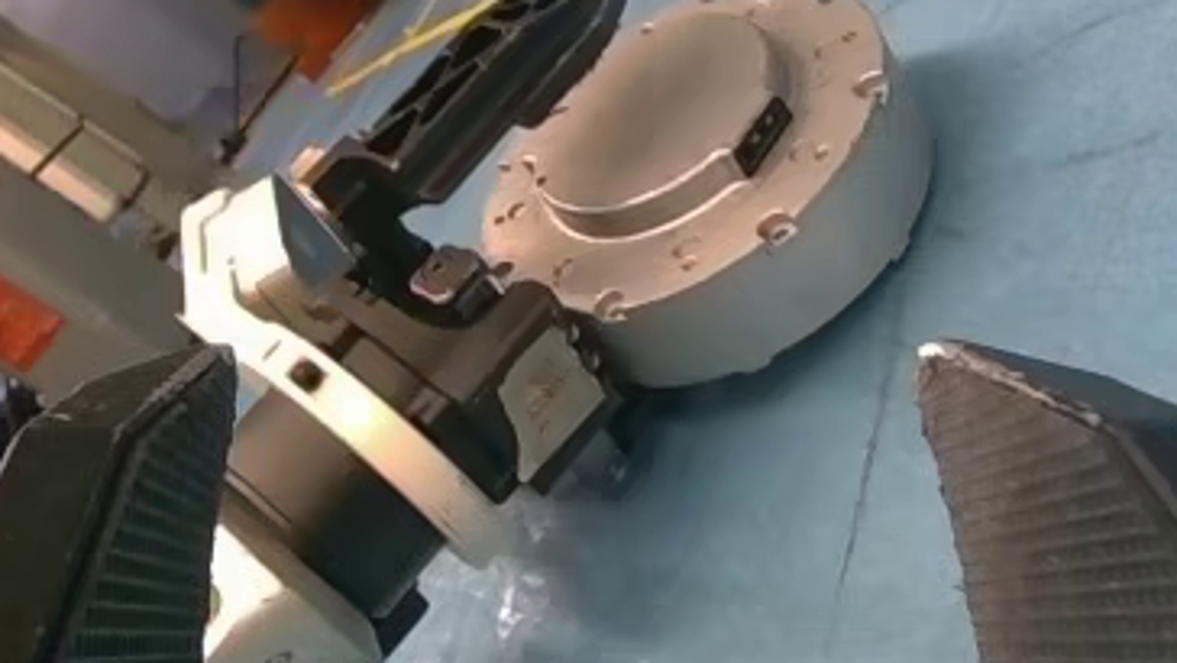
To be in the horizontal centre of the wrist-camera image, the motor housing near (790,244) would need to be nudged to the left.
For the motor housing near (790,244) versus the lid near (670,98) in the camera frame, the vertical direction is down.
